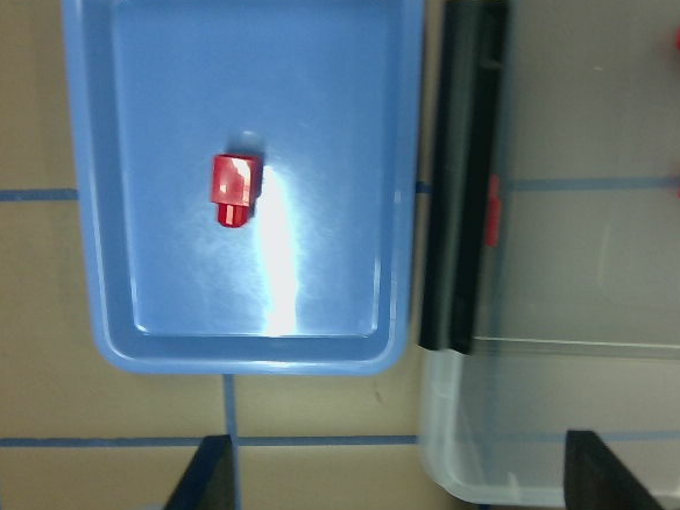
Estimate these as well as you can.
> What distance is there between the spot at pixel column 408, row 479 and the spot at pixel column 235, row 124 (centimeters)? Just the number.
35.8
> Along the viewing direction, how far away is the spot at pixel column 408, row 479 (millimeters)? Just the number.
509
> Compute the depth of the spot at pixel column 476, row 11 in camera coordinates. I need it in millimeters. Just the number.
242
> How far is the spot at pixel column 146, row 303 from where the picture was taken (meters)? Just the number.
0.476
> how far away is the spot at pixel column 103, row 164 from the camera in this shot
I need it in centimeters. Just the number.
43.3
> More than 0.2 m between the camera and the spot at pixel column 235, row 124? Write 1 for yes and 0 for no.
1
